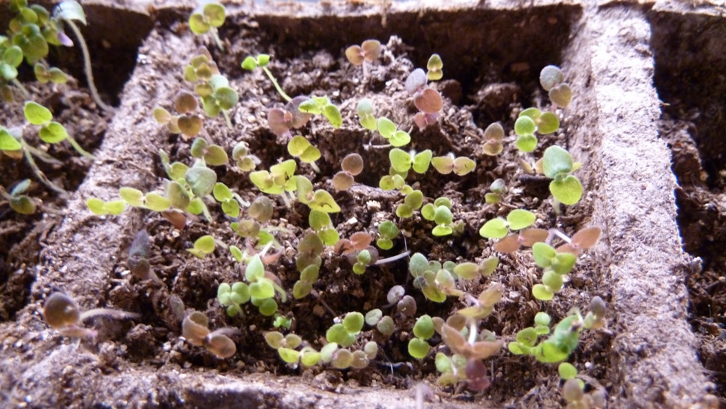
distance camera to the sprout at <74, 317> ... 5.2 cm
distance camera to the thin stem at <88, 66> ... 7.4 cm
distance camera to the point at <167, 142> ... 7.0 cm
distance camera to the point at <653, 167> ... 5.9 cm
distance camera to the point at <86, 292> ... 5.9 cm
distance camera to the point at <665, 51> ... 7.2 cm
